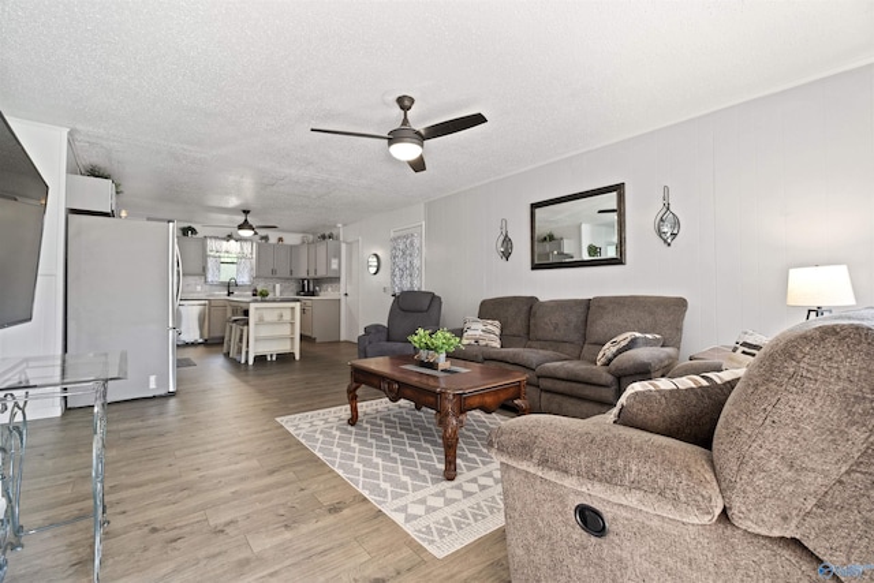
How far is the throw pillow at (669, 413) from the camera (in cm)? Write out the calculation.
Opposite edges: (610, 419), (745, 369)
True span ≈ 39.1 cm
Span in the image = sqrt((745 - 610)^2 + (419 - 369)^2) = 144 px
Focal length ≈ 400 px
Distance = focal length * true span / span in the image = 400 * 39.1 / 144 = 108.6 cm
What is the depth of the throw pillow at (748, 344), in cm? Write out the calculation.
Opposite edges: (736, 339), (762, 349)
True span ≈ 12.2 cm
Span in the image = sqrt((762 - 736)^2 + (349 - 339)^2) = 28 px
Distance = focal length * true span / span in the image = 400 * 12.2 / 28 = 174.3 cm
